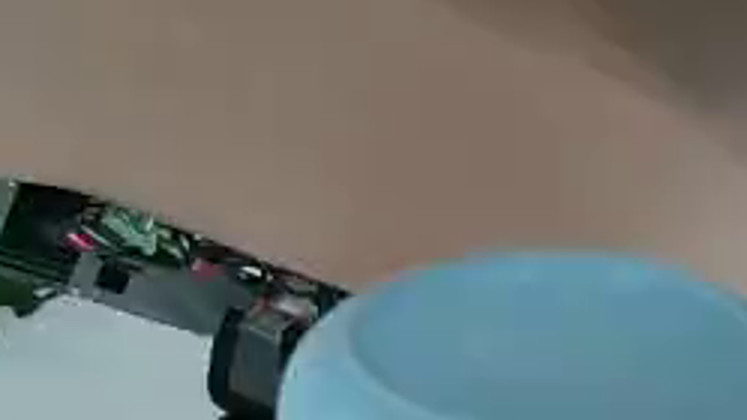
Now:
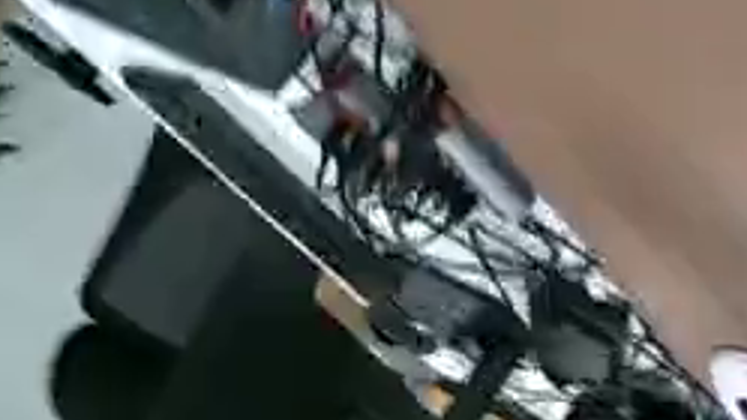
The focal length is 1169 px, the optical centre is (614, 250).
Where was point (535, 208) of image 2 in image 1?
hidden
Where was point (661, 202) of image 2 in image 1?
hidden
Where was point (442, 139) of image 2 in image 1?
hidden
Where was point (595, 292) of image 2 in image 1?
hidden
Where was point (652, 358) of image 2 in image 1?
out of view
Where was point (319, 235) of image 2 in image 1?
hidden
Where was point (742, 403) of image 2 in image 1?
out of view
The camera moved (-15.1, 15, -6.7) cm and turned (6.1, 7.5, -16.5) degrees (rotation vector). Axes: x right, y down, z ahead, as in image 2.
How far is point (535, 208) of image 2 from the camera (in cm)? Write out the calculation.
In image 1: hidden, so can't triangulate
Depth ~ 85.6 cm
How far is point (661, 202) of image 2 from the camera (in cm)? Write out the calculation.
In image 1: hidden, so can't triangulate
Depth ~ 72.2 cm
